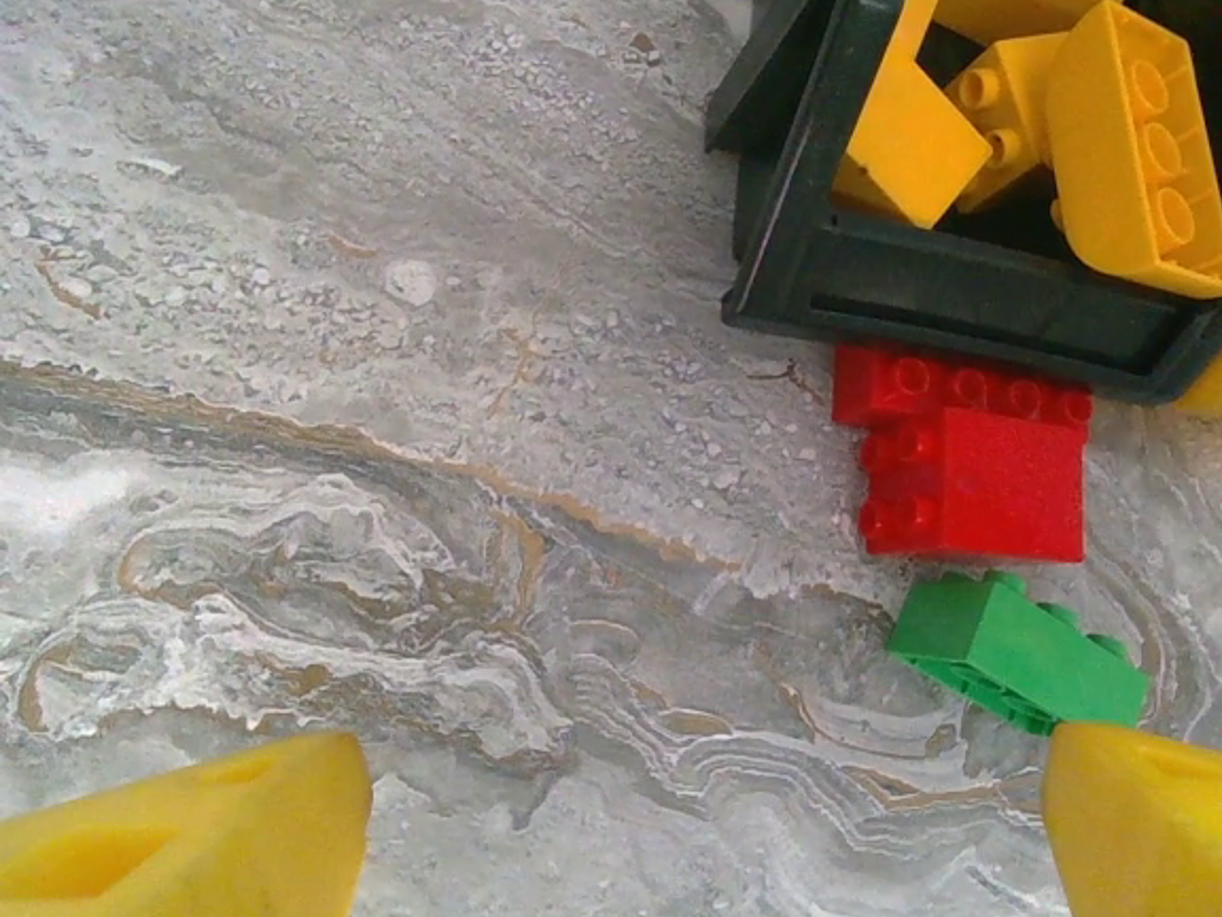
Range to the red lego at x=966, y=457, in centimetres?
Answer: 18.3 cm
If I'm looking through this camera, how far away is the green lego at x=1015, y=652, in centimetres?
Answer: 17.9 cm
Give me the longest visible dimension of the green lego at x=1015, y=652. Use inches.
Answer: 2.2 in
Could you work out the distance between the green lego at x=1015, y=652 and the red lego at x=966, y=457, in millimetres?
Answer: 43 mm
